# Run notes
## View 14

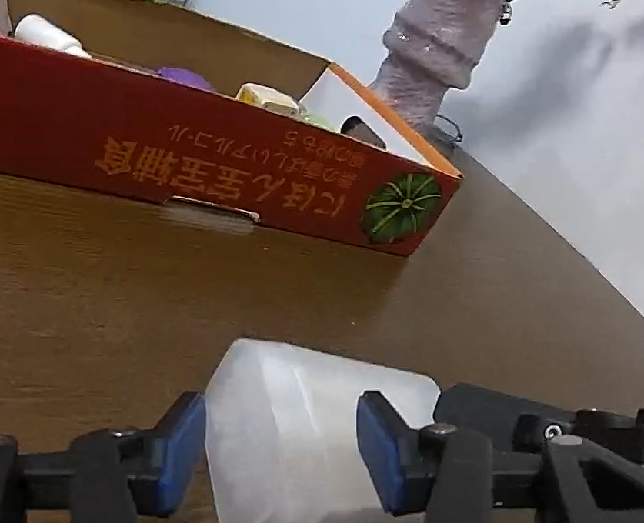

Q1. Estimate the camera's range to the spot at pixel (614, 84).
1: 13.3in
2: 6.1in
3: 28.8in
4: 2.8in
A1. 3

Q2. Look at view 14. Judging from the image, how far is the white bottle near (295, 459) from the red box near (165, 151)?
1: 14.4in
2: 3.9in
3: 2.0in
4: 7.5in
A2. 4

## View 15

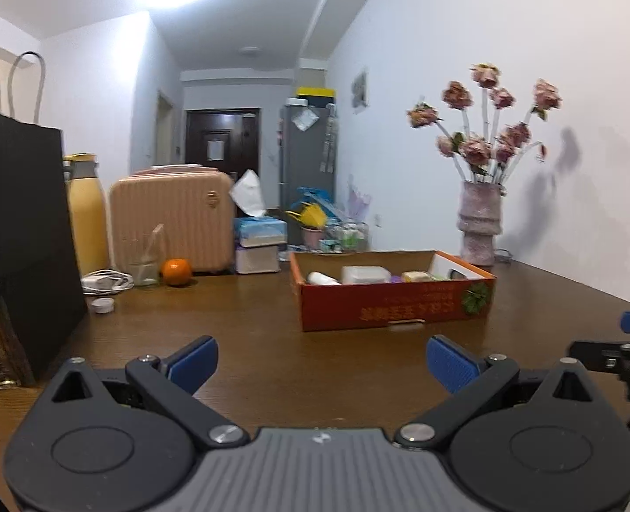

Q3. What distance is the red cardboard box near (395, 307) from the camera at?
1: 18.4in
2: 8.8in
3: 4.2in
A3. 1

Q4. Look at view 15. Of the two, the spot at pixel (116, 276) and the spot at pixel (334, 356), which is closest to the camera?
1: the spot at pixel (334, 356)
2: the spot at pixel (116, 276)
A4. 1

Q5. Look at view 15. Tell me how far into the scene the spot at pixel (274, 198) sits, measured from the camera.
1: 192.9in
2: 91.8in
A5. 1

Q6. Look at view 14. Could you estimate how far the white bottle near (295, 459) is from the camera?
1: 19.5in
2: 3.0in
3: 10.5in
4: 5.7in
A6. 4

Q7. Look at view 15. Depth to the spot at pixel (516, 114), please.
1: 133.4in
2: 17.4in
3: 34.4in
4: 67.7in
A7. 3

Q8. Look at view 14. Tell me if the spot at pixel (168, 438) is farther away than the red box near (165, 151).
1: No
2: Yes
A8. 1

